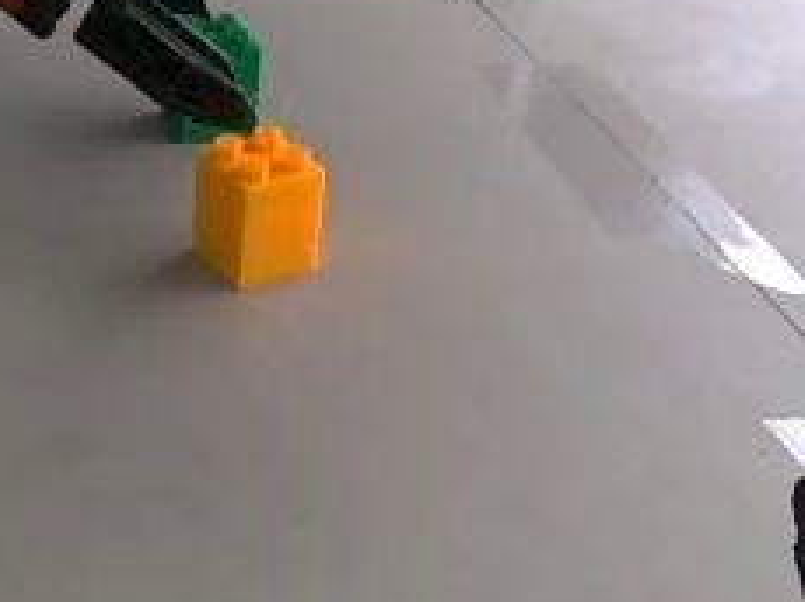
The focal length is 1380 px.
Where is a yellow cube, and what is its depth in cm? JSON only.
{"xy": [260, 183], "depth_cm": 43.6}
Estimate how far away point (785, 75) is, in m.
0.648
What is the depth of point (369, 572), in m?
0.342
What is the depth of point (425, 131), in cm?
56.1
